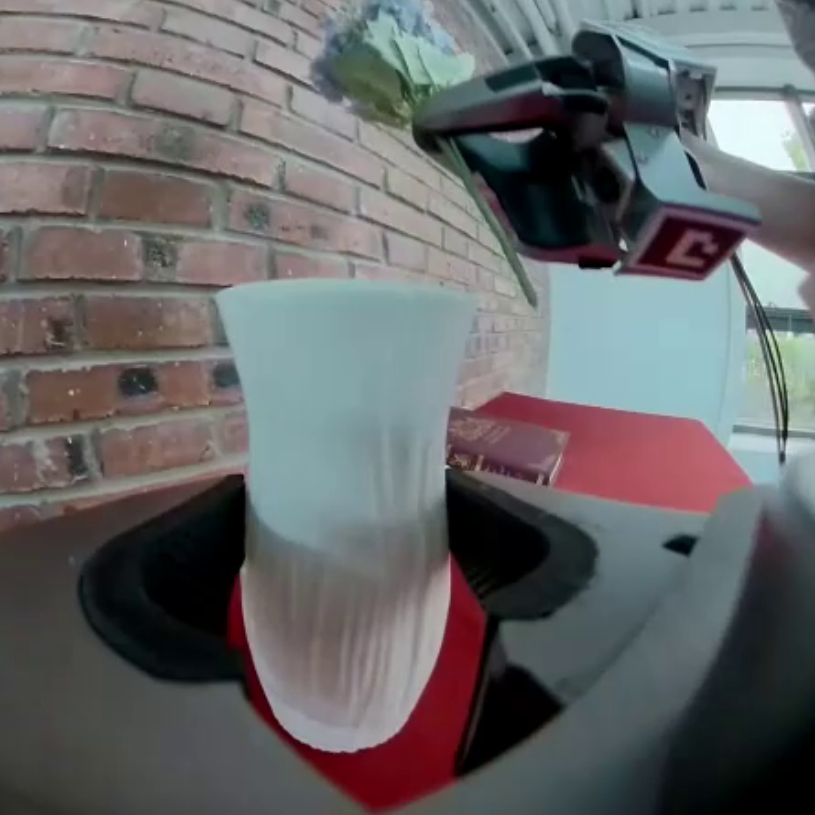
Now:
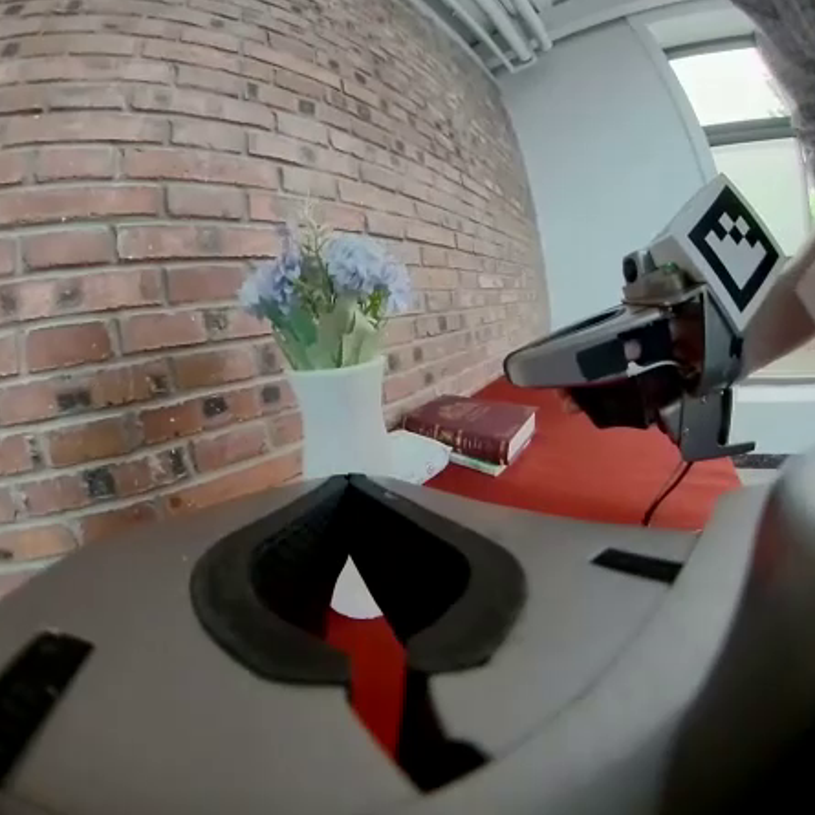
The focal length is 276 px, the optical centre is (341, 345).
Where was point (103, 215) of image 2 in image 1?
[46, 93]
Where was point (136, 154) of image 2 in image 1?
[112, 34]
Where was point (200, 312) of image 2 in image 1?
[138, 236]
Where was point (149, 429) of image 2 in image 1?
[36, 401]
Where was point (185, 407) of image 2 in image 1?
[93, 376]
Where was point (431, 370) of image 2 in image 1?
hidden
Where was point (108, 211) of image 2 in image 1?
[54, 89]
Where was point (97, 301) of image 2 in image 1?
[3, 200]
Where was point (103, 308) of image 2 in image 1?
[7, 210]
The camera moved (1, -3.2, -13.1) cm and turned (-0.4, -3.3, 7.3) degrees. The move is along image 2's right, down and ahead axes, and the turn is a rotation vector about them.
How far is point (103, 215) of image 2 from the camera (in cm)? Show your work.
Match in image 1: (46, 93)
Lens distortion: too large to triangulate
Estimated depth ≈ 26.3 cm
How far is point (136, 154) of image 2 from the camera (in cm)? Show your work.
Match in image 1: (112, 34)
Lens distortion: too large to triangulate
Estimated depth ≈ 27.8 cm
